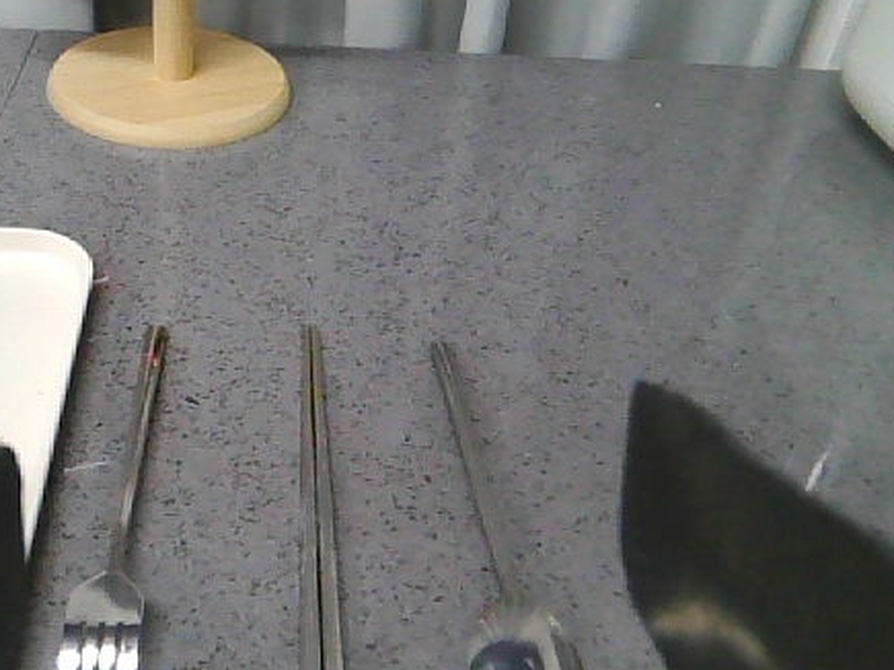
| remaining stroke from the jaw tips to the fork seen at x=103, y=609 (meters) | 0.161 |
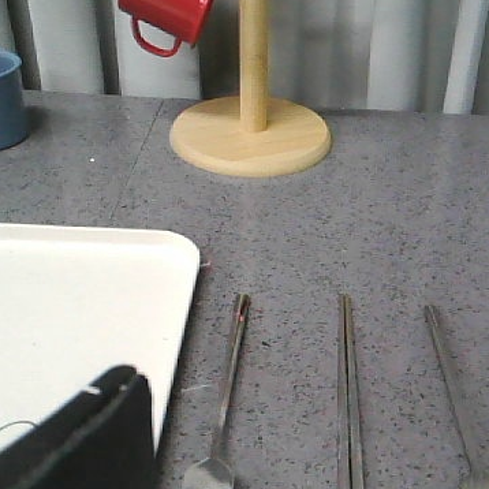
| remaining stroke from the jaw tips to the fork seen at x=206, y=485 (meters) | 0.160 |
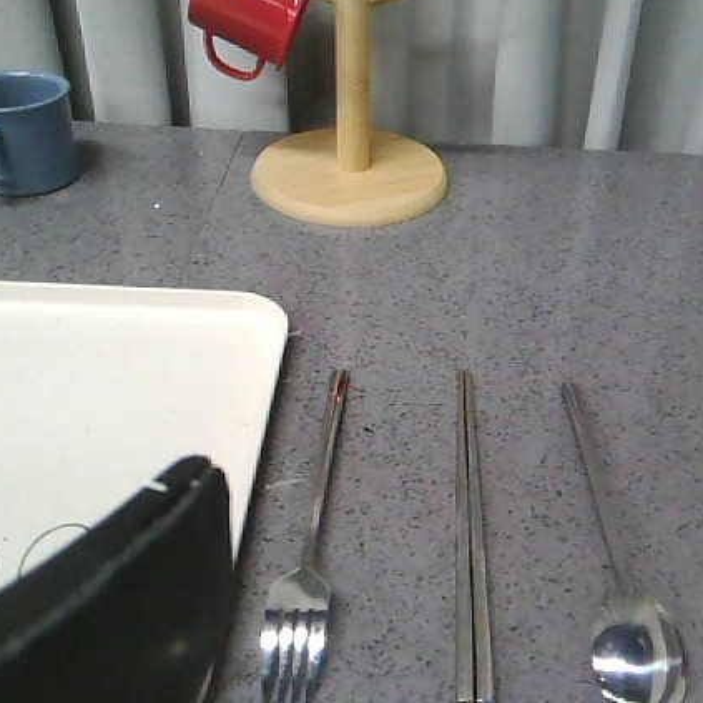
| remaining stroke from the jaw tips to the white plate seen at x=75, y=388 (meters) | 0.275 |
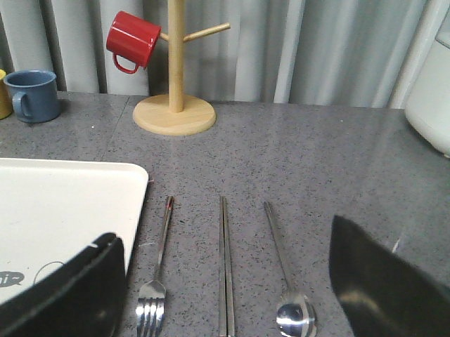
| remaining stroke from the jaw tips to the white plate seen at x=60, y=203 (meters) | 0.275 |
